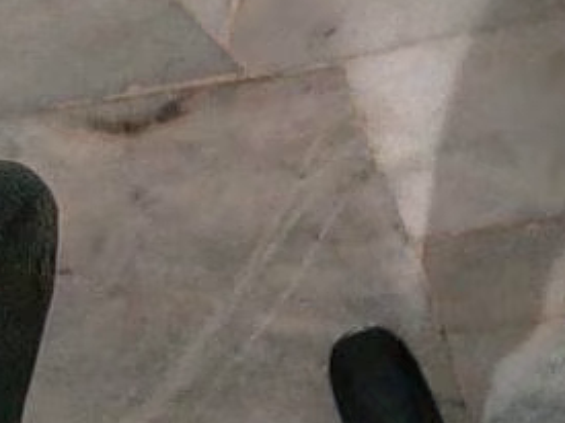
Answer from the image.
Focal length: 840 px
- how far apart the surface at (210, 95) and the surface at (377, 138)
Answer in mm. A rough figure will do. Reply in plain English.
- I get 142 mm.
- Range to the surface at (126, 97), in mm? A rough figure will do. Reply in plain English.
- The depth is 697 mm.
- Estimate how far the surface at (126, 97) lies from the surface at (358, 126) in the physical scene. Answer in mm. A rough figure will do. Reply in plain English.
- About 195 mm, straight-line.
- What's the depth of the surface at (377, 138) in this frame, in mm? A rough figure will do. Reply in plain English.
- Roughly 676 mm from the viewpoint.
